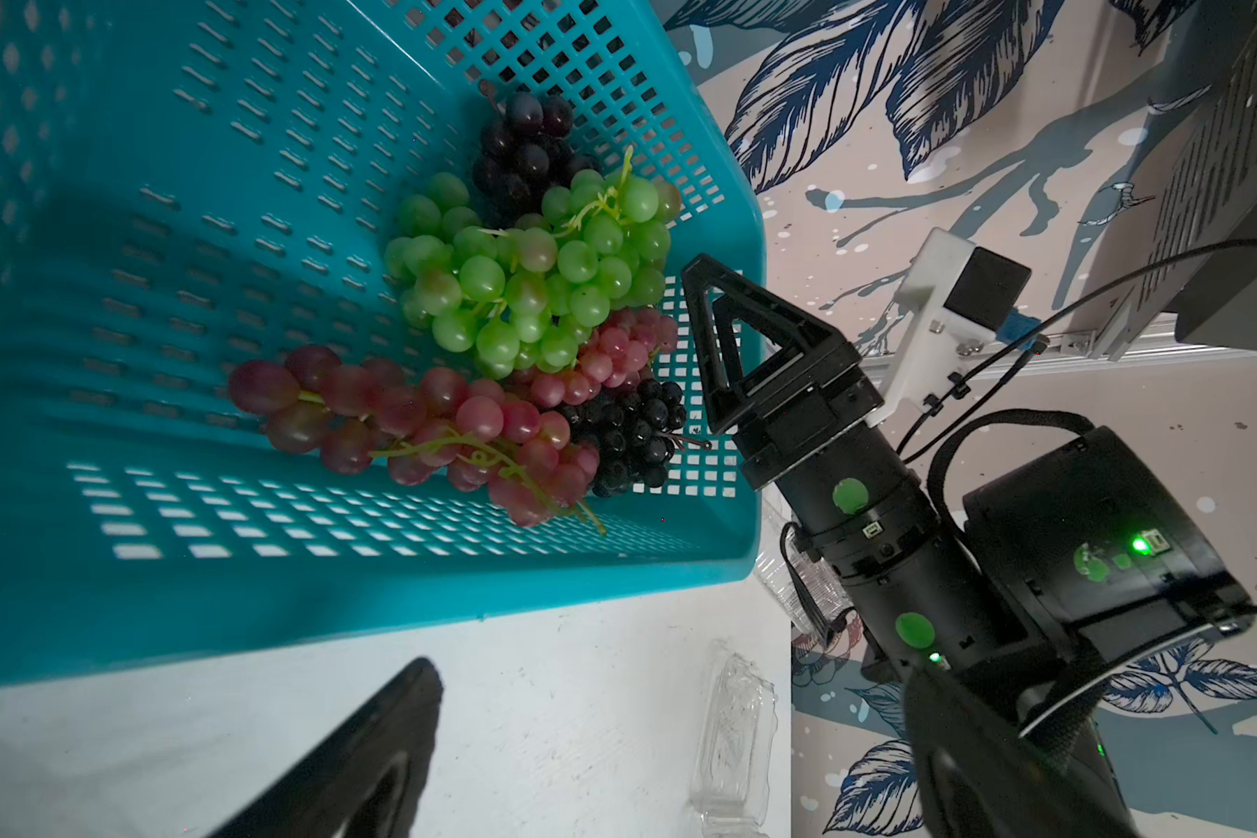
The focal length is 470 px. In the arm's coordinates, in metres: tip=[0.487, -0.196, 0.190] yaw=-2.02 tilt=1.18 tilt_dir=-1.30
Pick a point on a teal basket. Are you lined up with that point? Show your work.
Teal basket: pixel (221, 137)
Going straight down, the gripper lands at: (458, 635)
Error right in the image ≈ -0.037 m
Error up in the image ≈ 0.155 m
Image right, in the arm's axes = (cos(yaw), sin(yaw)) = (cos(-2.02), sin(-2.02)) = (-0.434, -0.901)
Image up, in the arm's axes = (-sin(yaw), cos(yaw)) = (0.901, -0.434)
Move = error right × image right + error up × image up = -0.037 × (-0.434, -0.901) + 0.155 × (0.901, -0.434) = (0.156, -0.034) m
Target = tip + move = (0.487, -0.196) + (0.156, -0.034) = (0.643, -0.230) m
Length of the move = √(0.156² + (-0.034)²) = 0.160 m
Lined up (within 0.02 m)? 0.160 ≥ 0.02, so no
